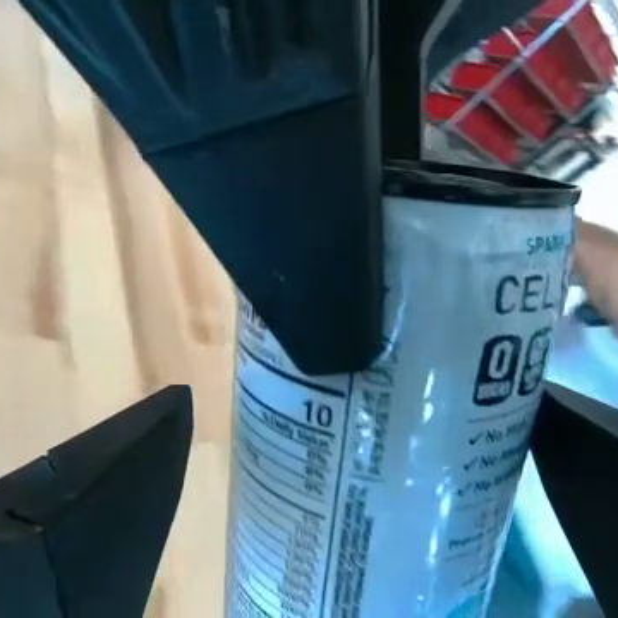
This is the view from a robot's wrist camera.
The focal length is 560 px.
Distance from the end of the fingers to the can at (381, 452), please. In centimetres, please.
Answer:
3.0
